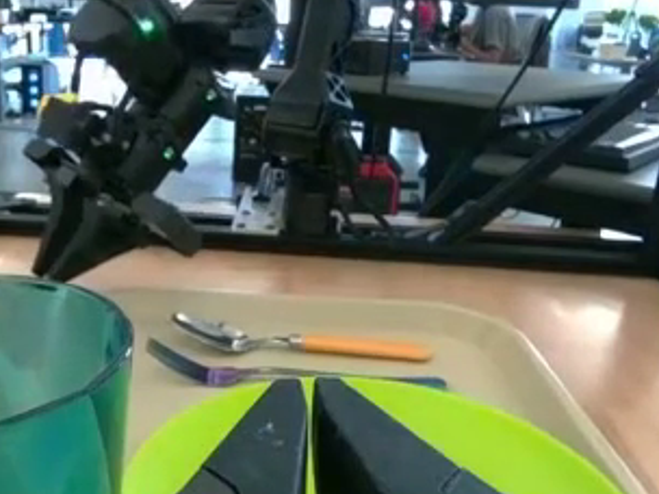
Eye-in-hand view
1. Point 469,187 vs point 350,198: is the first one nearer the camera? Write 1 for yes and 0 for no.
0
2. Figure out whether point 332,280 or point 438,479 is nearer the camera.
point 438,479
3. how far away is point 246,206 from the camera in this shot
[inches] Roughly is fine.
around 31 in
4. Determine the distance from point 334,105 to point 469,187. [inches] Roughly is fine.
around 12 in
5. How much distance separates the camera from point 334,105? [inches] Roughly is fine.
around 28 in
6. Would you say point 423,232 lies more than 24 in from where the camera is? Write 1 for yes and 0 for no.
1
